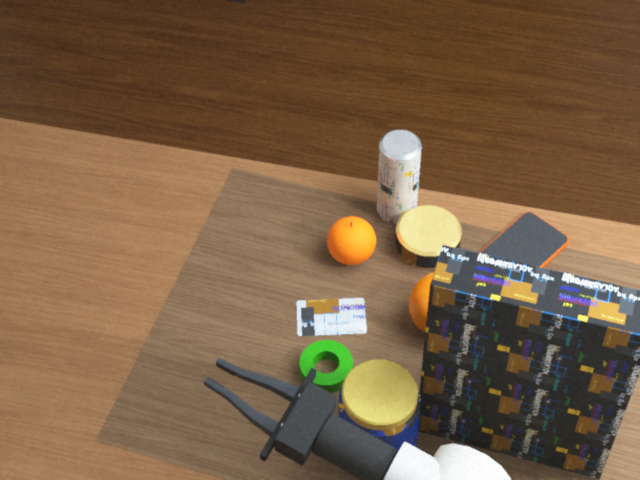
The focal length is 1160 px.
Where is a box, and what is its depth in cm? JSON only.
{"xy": [528, 360], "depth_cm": 117.4}
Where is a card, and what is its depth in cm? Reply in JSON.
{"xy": [331, 317], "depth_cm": 145.5}
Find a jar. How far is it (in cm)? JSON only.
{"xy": [382, 402], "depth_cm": 122.8}
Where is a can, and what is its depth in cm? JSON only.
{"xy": [426, 235], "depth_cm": 149.1}
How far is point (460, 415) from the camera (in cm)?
129.6
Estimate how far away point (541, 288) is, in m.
1.122
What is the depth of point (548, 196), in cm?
254.8
